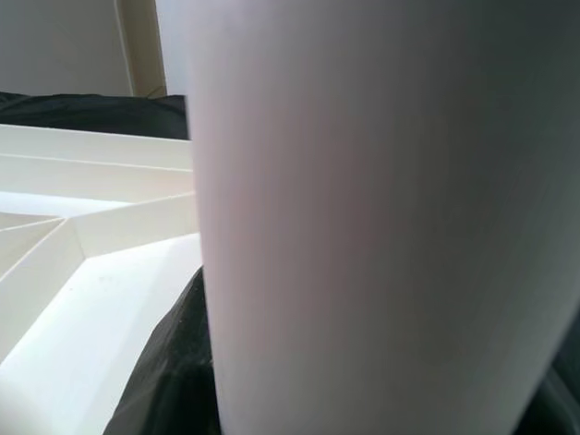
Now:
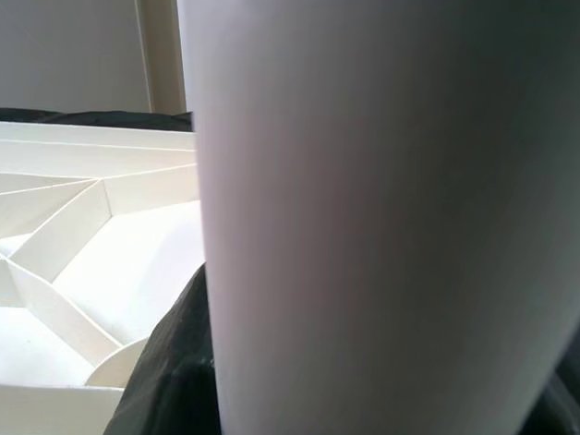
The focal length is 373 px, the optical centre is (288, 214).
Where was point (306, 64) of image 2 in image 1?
out of view
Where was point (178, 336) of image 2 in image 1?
on the gripper
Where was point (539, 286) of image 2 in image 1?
out of view
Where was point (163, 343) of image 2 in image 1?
on the gripper
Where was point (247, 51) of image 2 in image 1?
out of view
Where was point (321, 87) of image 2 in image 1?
out of view
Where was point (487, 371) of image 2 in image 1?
out of view
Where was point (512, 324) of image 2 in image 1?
out of view
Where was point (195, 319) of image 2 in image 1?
on the gripper
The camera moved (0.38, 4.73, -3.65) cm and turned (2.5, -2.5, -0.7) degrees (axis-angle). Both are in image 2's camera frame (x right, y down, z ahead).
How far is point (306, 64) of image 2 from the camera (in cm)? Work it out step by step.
Match in image 1: out of view, so can't triangulate
Depth ≈ 4.9 cm
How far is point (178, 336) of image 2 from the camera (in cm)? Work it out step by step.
Match in image 1: it moves with the camera, so can't triangulate
Depth ≈ 6.6 cm
